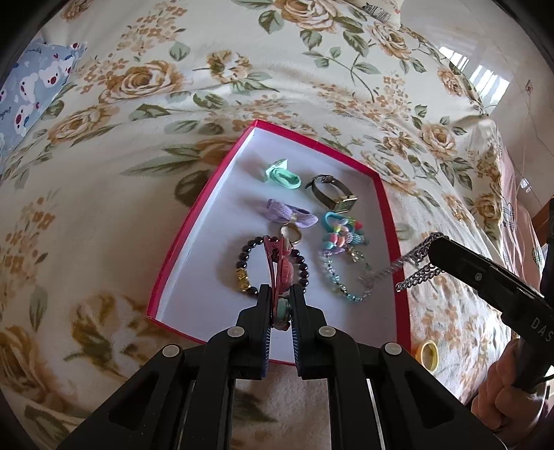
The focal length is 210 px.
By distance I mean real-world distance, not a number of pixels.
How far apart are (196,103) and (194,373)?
417 mm

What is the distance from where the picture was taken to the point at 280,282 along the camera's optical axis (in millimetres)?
118

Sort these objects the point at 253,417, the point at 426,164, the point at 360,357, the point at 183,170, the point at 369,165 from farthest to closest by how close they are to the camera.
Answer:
the point at 426,164 → the point at 369,165 → the point at 183,170 → the point at 253,417 → the point at 360,357

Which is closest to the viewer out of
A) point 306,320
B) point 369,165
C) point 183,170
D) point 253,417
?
point 306,320

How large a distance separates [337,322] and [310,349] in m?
0.128

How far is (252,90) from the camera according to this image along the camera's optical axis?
1.259ft

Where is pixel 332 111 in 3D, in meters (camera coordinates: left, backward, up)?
(-0.123, -0.436, 0.294)

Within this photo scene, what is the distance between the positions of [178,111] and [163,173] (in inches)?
6.81

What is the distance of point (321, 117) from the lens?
405mm

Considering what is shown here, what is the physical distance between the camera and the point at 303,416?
133 mm

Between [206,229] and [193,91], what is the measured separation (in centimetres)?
31.8

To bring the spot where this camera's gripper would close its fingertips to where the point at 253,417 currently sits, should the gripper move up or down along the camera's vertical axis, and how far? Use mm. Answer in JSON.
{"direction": "down", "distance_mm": 112}

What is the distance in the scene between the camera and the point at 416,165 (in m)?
0.450

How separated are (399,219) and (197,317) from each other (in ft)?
1.003

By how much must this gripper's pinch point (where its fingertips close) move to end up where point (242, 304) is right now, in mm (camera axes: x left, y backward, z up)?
(30, -40, -21)

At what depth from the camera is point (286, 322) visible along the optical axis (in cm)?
10.3

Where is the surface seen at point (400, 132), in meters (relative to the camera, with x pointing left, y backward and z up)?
(-0.353, -0.508, 0.303)

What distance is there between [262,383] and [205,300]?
8.3 centimetres

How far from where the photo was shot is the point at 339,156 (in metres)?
0.313

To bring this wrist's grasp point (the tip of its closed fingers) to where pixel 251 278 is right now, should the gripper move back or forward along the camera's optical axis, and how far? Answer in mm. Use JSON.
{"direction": "forward", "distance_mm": 53}

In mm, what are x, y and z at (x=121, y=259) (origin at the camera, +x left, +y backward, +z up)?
(144, -158, -21)

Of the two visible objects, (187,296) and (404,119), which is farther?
(404,119)

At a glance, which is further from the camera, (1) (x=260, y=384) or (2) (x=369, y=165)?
(2) (x=369, y=165)

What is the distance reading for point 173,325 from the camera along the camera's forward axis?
14.5 centimetres

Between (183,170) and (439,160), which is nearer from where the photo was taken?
(183,170)

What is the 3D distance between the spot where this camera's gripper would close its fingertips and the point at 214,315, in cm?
6.6

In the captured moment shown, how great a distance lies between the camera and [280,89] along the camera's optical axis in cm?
40.9
